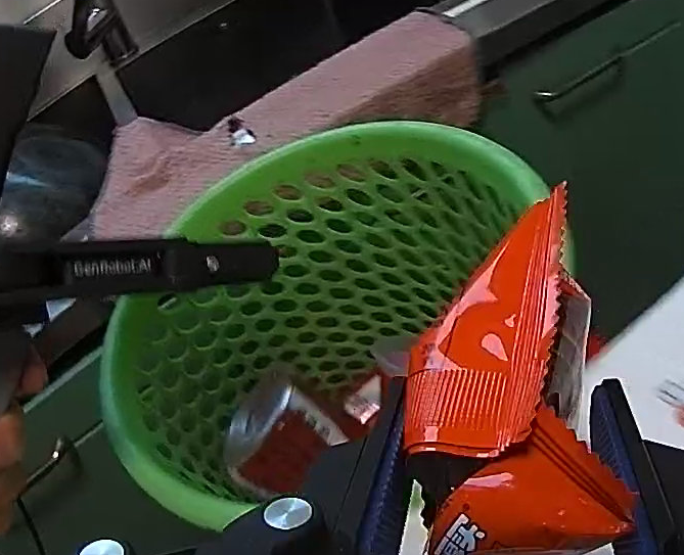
Question: Need depth of point (596, 46) from the camera. Answer in centimeters. Round it. Reply in plain English.
Answer: Point (596, 46) appears at a camera distance of 59 cm.

Question: Which has the larger distance to the camera, point (527, 103) or point (99, 44)? Reply in plain English.
Answer: Measured from the camera, the farther of point (527, 103) and point (99, 44) is point (99, 44).

Question: From this vantage point, how far off is point (644, 521) in centimeters? Round it. Reply in plain English.
Answer: From the lens, point (644, 521) is about 7 cm away.

Question: Please determine whether point (99, 356) is closer to the camera than point (650, 357).
Answer: No

Question: Quick one: depth of point (168, 264) in centimeters? Round it. Reply in plain English.
Answer: Looking through the camera, point (168, 264) is about 21 cm away.

Question: Give the 3D distance separating point (168, 264) and point (596, 46). Answer in centimeters. Round it. Reply in plain English.
Answer: Point (168, 264) and point (596, 46) sit about 55 cm from each other.

